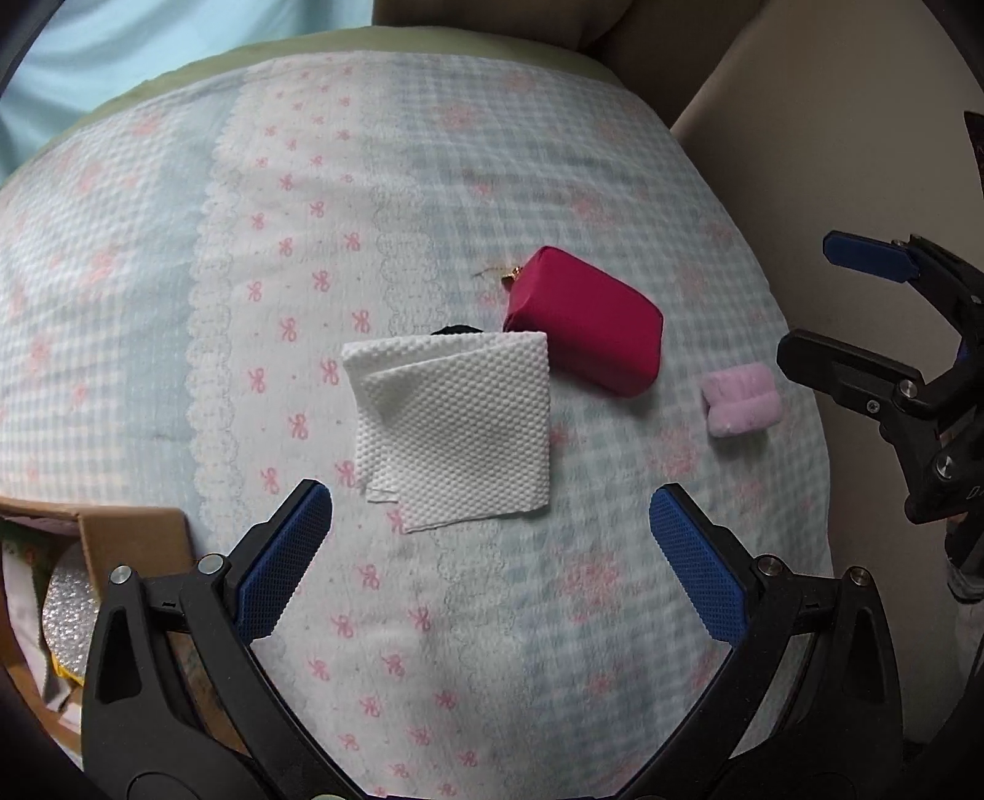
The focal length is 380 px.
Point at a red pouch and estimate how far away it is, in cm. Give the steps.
Position in the image: (603, 332)
Edges: (512, 284), (659, 363)
Size in pixels = √((659 - 512)² + (363 - 284)²) = 167 px
Actual size ≈ 10.5 cm
Distance = focal length × actual size / size in pixels = 380 × 10.5 / 167 = 23.9 cm
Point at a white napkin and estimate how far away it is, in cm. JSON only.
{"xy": [452, 440], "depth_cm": 19.6}
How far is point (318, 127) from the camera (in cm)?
25.8
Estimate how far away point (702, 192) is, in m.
0.356
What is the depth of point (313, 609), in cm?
17.2
